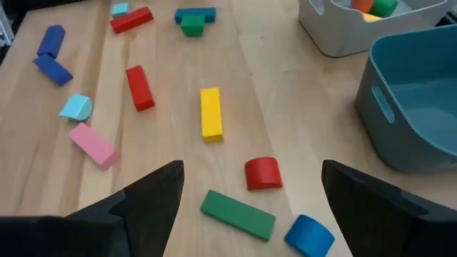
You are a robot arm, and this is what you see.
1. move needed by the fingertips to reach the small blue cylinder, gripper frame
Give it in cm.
6.2cm right, 10.7cm down and 6.6cm forward.
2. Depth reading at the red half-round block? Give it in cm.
24.1cm.
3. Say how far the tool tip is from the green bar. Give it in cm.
13.6cm.
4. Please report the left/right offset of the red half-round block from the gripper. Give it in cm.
2.5cm right.
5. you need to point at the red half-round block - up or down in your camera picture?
Down.
